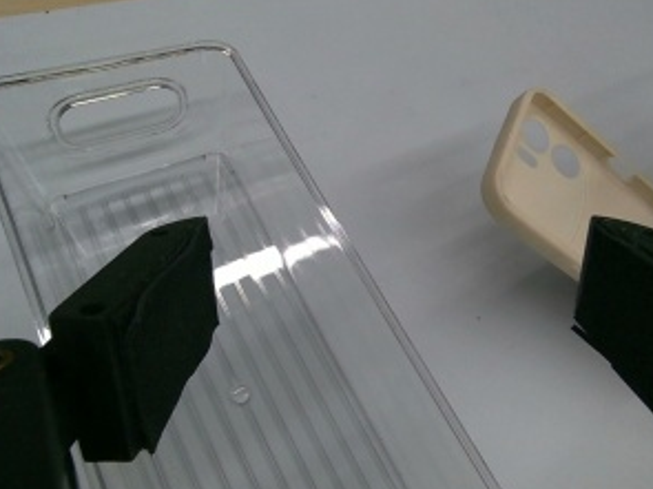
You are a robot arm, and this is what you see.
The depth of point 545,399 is 9.4in.
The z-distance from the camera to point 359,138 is 11.6in.
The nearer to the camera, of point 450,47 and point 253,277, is point 253,277.
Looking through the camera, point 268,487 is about 7.8in away.
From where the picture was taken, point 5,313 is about 8.4in away.
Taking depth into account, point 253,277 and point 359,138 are 4.5in apart.
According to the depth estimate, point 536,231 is 7.6in from the camera.
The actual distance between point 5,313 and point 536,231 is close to 8.9in.
